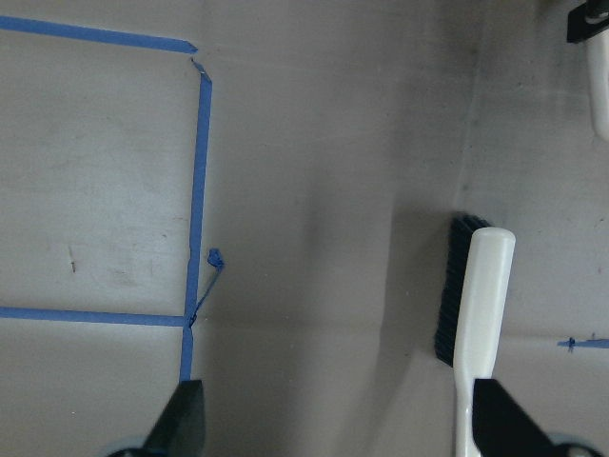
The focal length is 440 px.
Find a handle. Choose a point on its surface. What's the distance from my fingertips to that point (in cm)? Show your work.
Where the fingertips would meet: pixel (340, 388), depth ≈ 16.0 cm
Handle: pixel (491, 248), depth ≈ 36.9 cm
Forward = object depth − fingertip depth = 36.9 − 16.0 = 20.9 cm
Right of the fingertips ≈ 14.2 cm
Down from the fingertips ≈ -4.2 cm
Total distance = √(forward² + right² + down²) = √(20.9² + 14.2² + (-4.2)²) = 25.6 cm
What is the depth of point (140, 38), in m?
0.36
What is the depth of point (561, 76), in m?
0.41
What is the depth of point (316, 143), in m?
0.39
